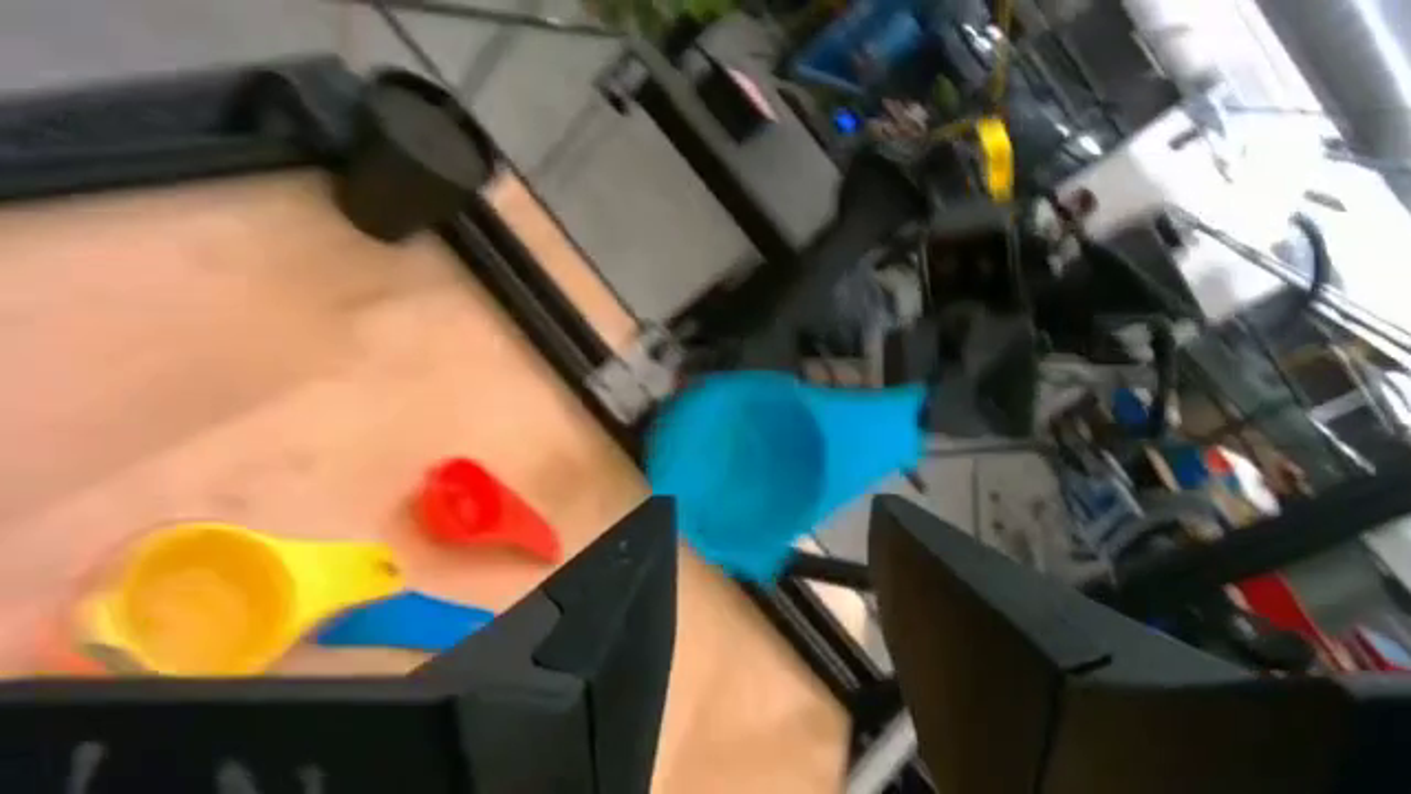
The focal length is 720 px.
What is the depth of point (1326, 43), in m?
3.45
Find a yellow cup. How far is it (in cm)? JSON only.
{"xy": [223, 592], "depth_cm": 32.5}
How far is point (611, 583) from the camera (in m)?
0.07
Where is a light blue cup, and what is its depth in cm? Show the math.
Location: (772, 448)
Opposite edges: (734, 373), (838, 507)
Span in the image = √((838 - 734)² + (507 - 373)²) = 170 px
Real span ≈ 6.2 cm
Distance = focal length · real span / span in the image = 720 · 6.2 / 170 = 26.3 cm
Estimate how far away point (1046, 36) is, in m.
4.29
